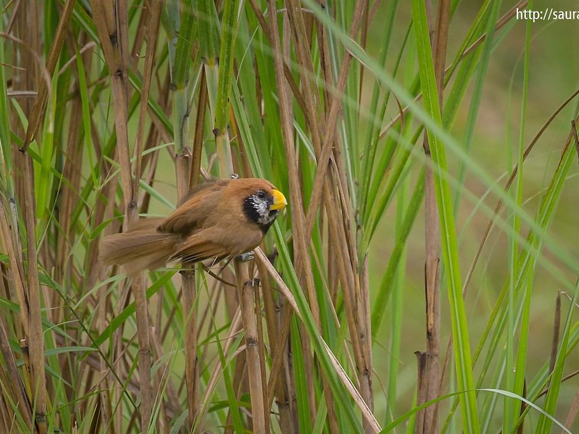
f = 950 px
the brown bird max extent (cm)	17.0
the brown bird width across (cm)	6.3
